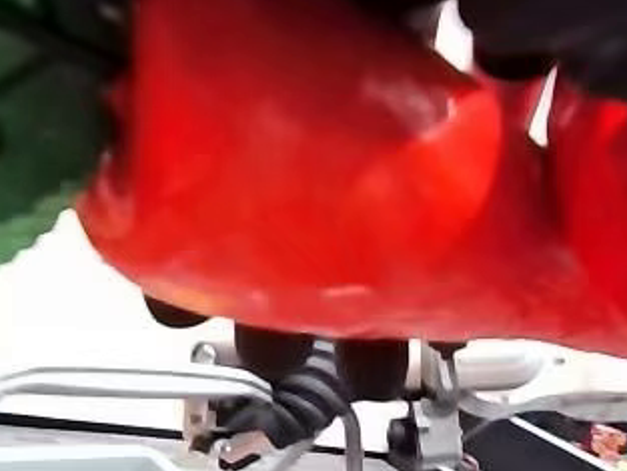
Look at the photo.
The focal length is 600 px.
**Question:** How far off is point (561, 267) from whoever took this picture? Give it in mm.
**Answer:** 83mm

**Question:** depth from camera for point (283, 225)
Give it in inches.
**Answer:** 2.9in

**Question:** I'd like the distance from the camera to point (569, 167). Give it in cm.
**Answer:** 8.4cm

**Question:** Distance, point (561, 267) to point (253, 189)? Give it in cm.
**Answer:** 4.4cm

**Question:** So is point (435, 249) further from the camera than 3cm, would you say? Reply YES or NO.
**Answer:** YES

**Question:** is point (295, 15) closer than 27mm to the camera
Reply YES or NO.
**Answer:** NO

